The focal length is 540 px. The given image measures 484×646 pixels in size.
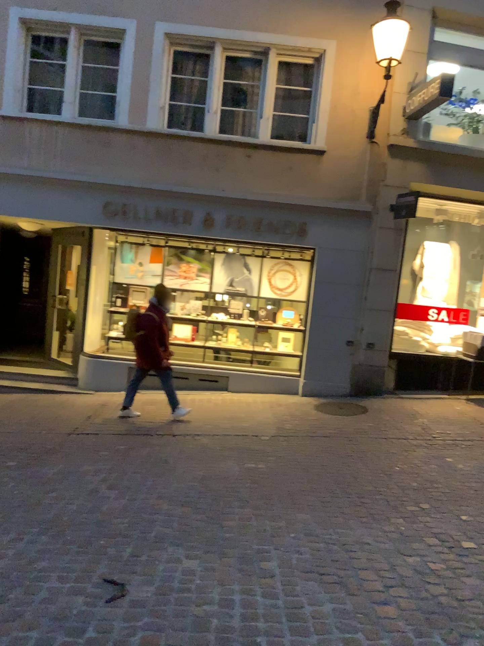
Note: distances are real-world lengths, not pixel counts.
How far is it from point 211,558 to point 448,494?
210cm

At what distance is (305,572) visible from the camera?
9.30ft

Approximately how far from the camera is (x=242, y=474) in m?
4.55

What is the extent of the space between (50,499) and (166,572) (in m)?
1.40

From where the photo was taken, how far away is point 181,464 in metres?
4.79

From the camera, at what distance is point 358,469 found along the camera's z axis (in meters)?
4.72

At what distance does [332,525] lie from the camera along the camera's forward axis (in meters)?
3.50

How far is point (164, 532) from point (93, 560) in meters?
0.51

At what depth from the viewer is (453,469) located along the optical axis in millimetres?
4781

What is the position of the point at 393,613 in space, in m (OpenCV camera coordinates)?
(0.70, 1.38, 2.48)

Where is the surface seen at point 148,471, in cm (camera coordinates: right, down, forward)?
(-78, 131, 452)

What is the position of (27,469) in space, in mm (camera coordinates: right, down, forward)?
(-1803, 1296, 4535)

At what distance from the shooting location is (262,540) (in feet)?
10.6

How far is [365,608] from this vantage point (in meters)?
2.52

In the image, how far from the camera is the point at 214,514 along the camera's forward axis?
143 inches
